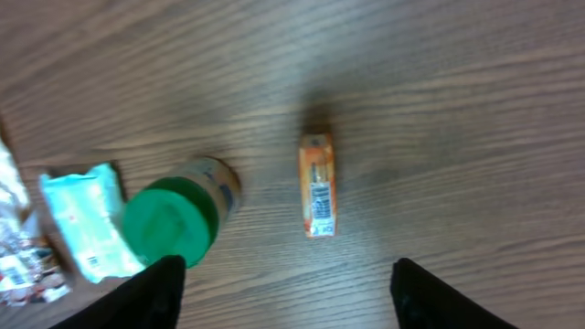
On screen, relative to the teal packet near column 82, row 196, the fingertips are lower.
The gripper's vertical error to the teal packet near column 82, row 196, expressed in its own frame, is 2.8 inches down.
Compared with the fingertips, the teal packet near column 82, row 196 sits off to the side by 7.7 inches to the left.
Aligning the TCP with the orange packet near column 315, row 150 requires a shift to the right.
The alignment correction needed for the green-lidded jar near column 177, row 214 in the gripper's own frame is 3.0 inches to the left and 1.7 inches down.
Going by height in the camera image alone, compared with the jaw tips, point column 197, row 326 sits lower.
